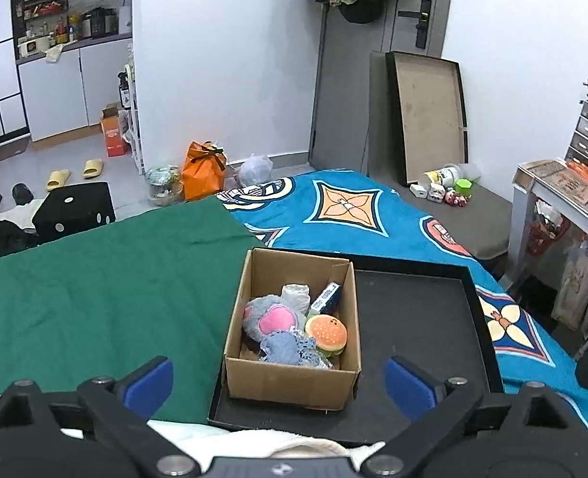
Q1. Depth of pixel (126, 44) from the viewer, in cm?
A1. I'd estimate 208.3 centimetres.

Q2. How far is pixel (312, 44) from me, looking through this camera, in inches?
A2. I'd say 64.9 inches.

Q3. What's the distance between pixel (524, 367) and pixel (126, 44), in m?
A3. Estimated: 2.767 metres.

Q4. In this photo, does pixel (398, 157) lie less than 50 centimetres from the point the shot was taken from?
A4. Nope.

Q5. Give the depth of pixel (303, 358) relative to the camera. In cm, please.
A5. It's 39.6 centimetres away.

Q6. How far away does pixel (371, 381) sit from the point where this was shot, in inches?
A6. Somewhere near 17.9 inches.

